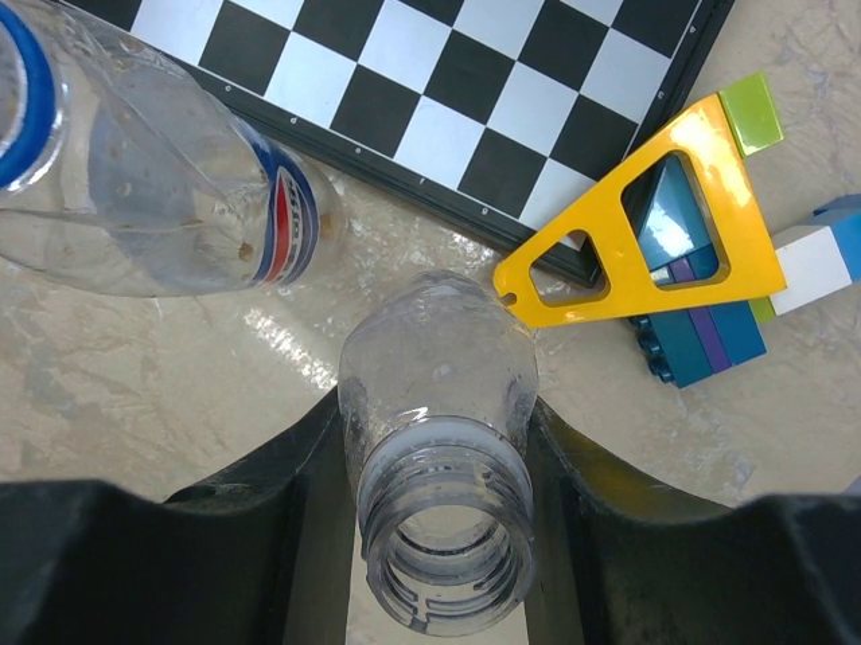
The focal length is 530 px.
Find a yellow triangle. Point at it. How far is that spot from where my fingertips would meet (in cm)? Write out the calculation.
Where the fingertips would meet: at (436, 394), depth ≈ 14.9 cm
Yellow triangle: at (748, 274), depth ≈ 24.5 cm
Ahead = object depth - fingertip depth = 24.5 - 14.9 = 9.6 cm
Right of the fingertips ≈ 14.5 cm
Down from the fingertips ≈ -4.4 cm
Straight-line distance = √(ahead² + right² + down²) = √(9.6² + 14.5² + (-4.4)²) = 17.9 cm
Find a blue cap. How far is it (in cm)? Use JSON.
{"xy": [24, 67], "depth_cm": 7.3}
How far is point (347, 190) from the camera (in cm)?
28.8
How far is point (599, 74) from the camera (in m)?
0.265
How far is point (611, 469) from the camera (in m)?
0.085
